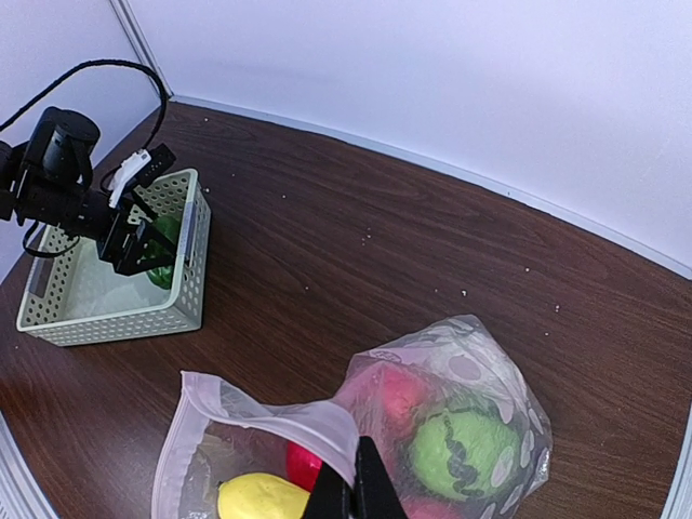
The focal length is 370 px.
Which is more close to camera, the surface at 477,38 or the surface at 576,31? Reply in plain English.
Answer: The surface at 576,31 is the nearer one.
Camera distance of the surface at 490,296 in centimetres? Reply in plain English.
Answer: Close to 39.1 cm.
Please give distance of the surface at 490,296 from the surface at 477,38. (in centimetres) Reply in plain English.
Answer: approx 29.3 cm
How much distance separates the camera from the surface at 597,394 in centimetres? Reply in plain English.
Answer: 31.2 cm or so.
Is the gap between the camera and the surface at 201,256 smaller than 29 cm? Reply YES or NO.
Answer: NO
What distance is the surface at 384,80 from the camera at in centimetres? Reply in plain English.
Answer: The surface at 384,80 sits about 45.9 cm away.
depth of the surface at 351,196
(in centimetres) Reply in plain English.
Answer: Approximately 49.6 cm.
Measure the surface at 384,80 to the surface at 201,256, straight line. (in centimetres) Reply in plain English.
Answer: Roughly 33.9 cm.
